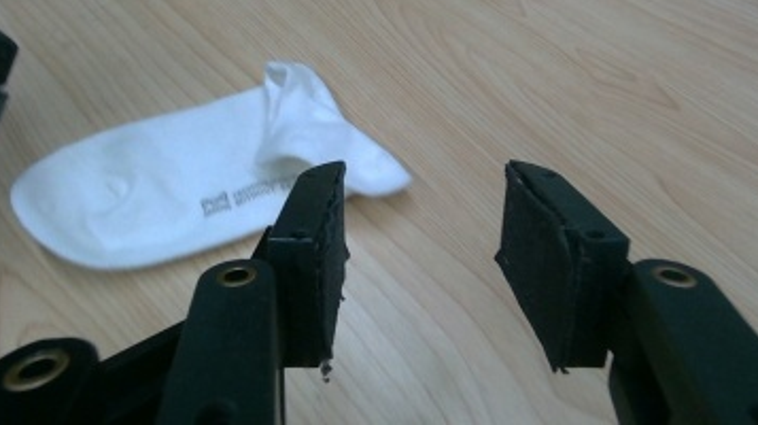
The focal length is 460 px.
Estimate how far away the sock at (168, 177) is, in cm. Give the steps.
Physical size ≈ 13.0 cm
Edges: (22, 222), (347, 123)
Apparent size = √((347 − 22)² + (222 − 123)²) = 340 px
Depth = focal length × physical size / apparent size = 460 × 13.0 / 340 = 17.6 cm
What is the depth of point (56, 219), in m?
0.178
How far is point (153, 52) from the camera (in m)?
0.250
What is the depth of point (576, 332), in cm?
7.3
